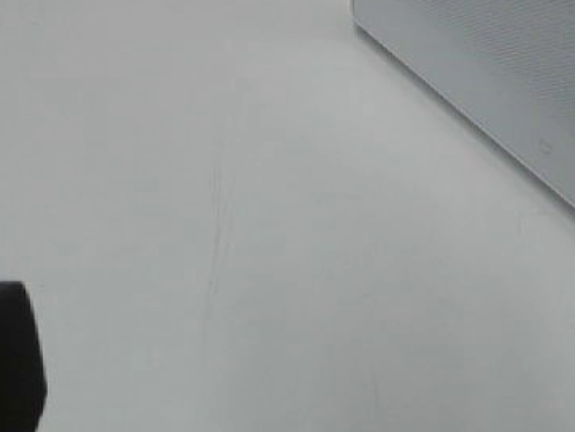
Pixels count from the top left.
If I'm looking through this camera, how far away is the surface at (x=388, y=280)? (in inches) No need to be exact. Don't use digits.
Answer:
Seventeen inches.
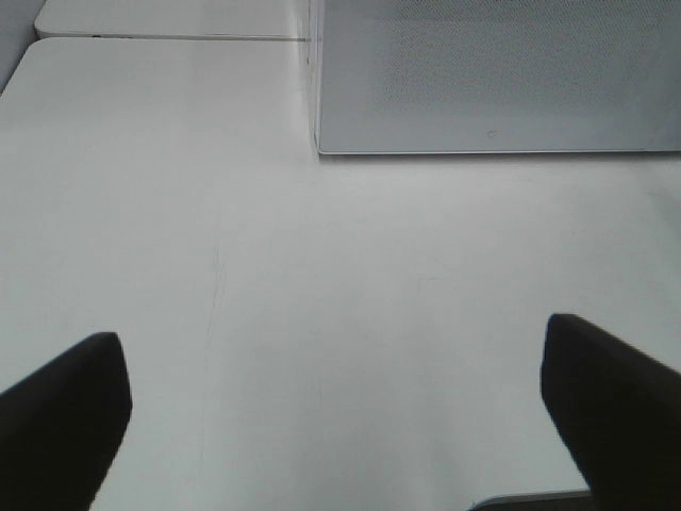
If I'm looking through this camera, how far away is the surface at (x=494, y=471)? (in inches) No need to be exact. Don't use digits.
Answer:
Fourteen inches.
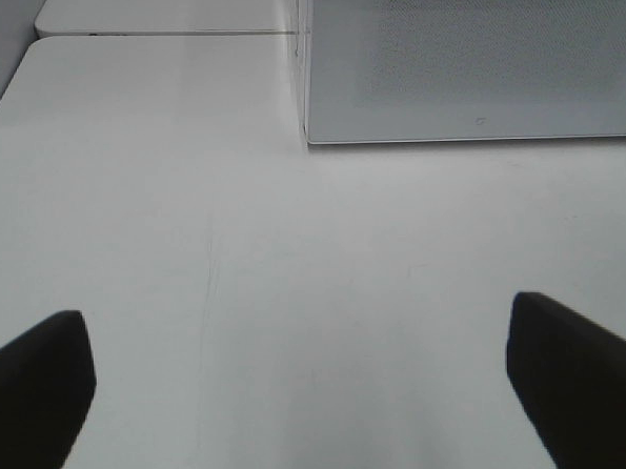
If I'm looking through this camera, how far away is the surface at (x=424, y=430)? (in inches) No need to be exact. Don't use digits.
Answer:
Fifteen inches.
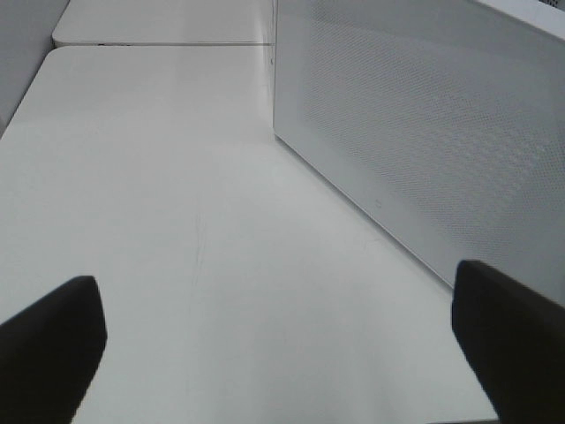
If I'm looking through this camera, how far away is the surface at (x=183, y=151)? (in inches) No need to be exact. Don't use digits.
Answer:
Twenty-one inches.
